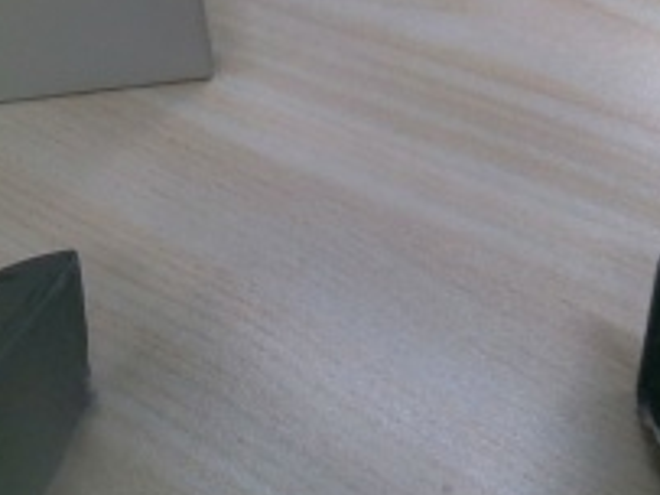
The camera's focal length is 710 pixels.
Along the viewing direction, how far away is the spot at (186, 486) in m? Answer in a sentence.
=> It's 0.101 m away.
Along the viewing direction, how far away is the spot at (245, 148) in m? Answer in a sentence.
=> It's 0.129 m away.
Along the viewing direction, how far away is the spot at (193, 27) in m? Answer in a sentence.
=> It's 0.127 m away.
Along the viewing direction, how far away is the spot at (339, 187) in m? Answer in a sentence.
=> It's 0.125 m away.
Along the viewing direction, how far away is the spot at (658, 76) in m? Answer in a sentence.
=> It's 0.139 m away.
Along the viewing direction, how far away is the spot at (225, 219) in m? Answer in a sentence.
=> It's 0.122 m away.
